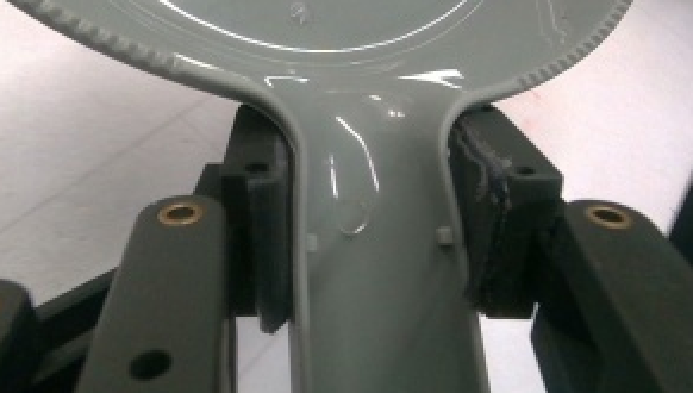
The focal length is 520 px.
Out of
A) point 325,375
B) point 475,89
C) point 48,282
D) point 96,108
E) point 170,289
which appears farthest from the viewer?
point 96,108

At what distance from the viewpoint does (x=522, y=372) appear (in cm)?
19.8

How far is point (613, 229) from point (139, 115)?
18.2 centimetres

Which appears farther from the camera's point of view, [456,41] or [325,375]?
[456,41]

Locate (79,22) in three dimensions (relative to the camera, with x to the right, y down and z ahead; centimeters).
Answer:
(-4.2, -2.7, 7.9)

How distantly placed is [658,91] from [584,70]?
5.3cm

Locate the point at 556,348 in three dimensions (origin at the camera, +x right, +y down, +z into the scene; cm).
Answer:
(3.1, 2.3, 7.8)

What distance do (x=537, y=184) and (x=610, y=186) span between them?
0.694 ft

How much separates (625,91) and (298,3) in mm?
261

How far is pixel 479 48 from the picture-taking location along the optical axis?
0.381 feet

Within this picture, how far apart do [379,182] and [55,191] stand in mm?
141

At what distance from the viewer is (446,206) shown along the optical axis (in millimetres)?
92

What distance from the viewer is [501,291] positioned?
0.09m

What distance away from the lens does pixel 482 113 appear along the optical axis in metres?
0.10

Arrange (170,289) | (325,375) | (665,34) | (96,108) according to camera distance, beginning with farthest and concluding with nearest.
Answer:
1. (665,34)
2. (96,108)
3. (325,375)
4. (170,289)

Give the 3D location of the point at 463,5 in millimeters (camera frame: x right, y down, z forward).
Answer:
(28, -46, 123)

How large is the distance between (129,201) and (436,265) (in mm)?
137

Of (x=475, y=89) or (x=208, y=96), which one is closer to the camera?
(x=475, y=89)

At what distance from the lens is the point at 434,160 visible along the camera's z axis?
9.5cm

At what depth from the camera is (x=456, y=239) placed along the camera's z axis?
90 mm

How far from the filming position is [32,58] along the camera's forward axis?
204 mm

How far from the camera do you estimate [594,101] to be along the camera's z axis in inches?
11.53

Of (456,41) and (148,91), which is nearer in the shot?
(456,41)
